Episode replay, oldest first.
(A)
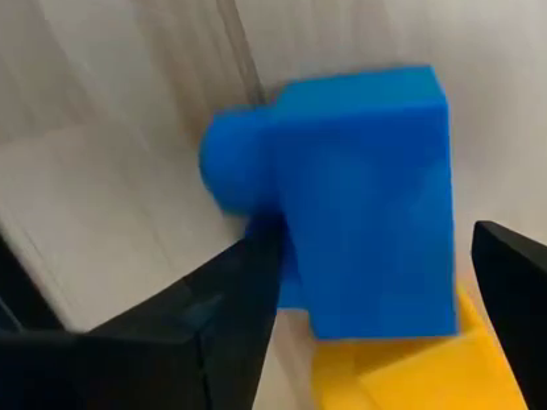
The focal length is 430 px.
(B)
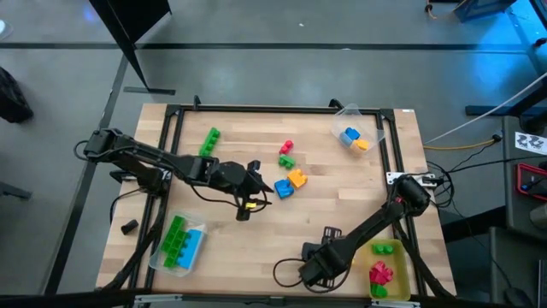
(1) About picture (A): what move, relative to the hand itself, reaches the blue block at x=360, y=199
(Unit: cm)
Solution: Left 0.6cm; up 1.8cm; back 1.2cm
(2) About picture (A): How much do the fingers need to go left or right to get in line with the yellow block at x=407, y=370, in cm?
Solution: Right 0.9cm
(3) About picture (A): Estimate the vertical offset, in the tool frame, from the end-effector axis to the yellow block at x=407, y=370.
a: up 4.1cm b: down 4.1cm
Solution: b
